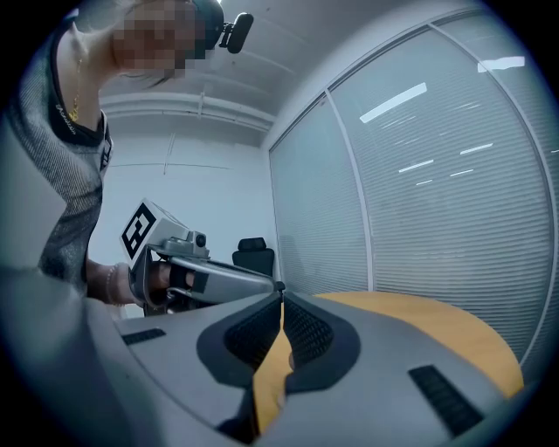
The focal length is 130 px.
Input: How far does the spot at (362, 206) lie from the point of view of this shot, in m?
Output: 0.743m
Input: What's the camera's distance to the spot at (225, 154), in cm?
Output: 163.6cm
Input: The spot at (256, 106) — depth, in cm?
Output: 176.6cm
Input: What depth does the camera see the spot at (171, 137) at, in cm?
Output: 128.4cm
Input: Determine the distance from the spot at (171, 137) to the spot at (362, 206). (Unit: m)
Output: 2.324m
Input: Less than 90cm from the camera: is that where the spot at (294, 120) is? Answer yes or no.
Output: No
